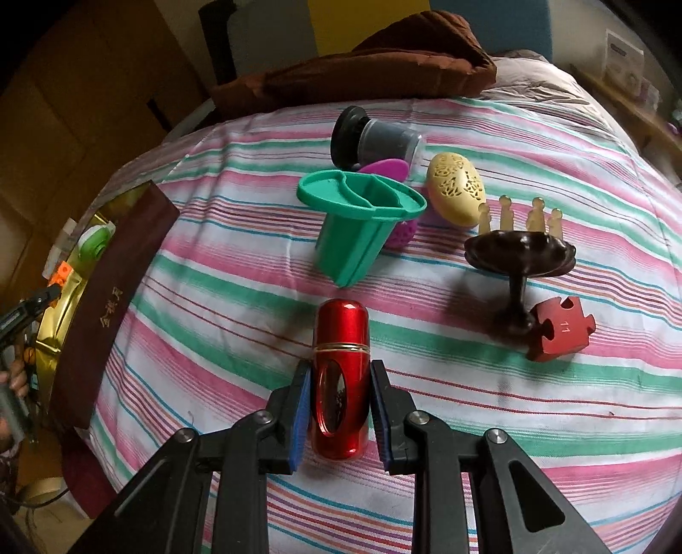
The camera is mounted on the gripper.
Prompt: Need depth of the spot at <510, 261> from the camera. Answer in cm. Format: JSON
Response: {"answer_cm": 10.7}

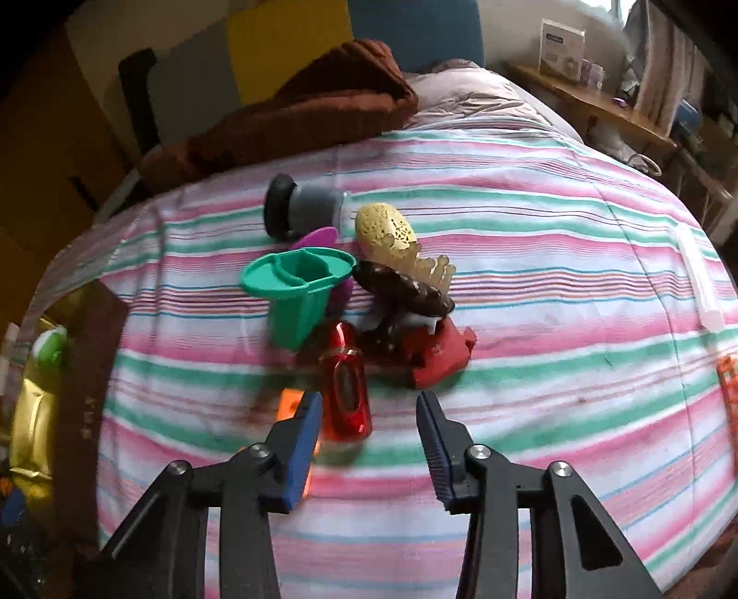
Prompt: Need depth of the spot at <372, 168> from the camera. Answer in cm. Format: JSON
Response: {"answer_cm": 30.2}

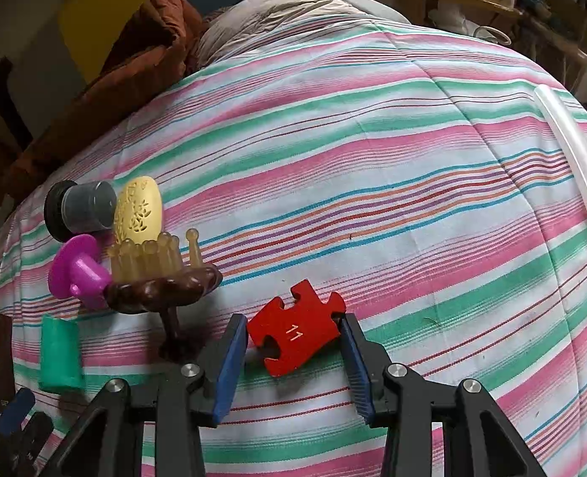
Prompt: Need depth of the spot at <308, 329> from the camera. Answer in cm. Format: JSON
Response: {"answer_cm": 11.3}

